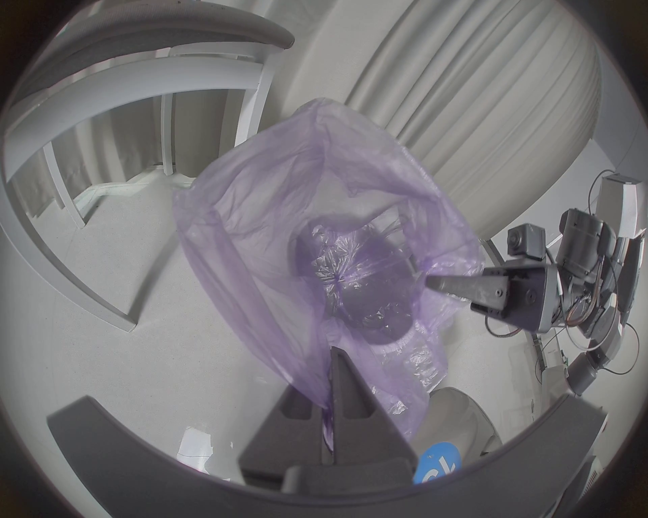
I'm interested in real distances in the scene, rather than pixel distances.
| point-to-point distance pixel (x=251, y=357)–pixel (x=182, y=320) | 16 centimeters. |
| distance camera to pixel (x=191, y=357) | 26 centimeters. |
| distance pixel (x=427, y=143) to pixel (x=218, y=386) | 87 centimeters. |
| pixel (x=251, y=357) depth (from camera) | 31 centimeters. |
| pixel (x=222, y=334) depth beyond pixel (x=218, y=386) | 6 centimeters. |
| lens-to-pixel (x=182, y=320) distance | 29 centimeters. |
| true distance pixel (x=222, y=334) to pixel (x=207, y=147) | 50 centimeters. |
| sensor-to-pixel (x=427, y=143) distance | 47 centimeters. |
